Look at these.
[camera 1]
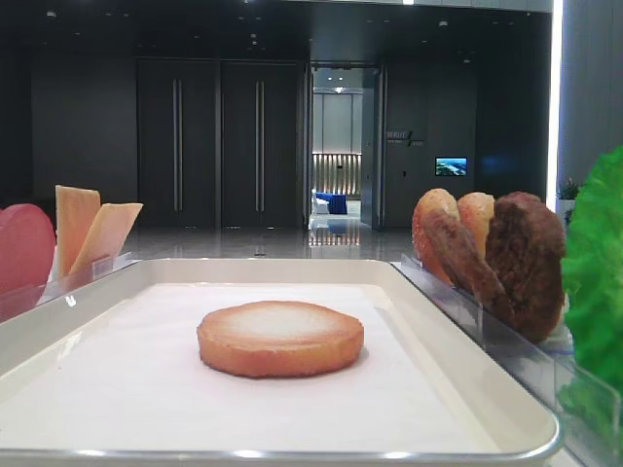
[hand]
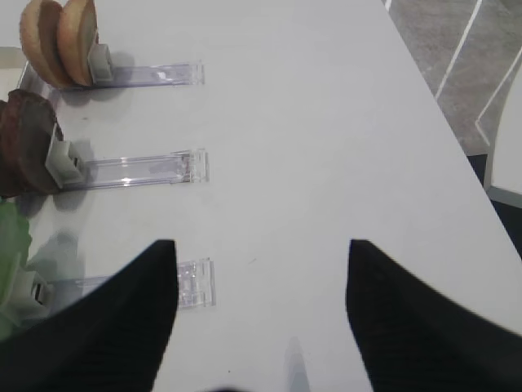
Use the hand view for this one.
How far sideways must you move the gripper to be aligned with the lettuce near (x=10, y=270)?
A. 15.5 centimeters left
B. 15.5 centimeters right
A.

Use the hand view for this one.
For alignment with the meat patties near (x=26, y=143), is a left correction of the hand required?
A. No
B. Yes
B.

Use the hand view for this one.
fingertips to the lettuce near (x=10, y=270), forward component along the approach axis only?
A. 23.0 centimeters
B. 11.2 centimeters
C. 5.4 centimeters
B.

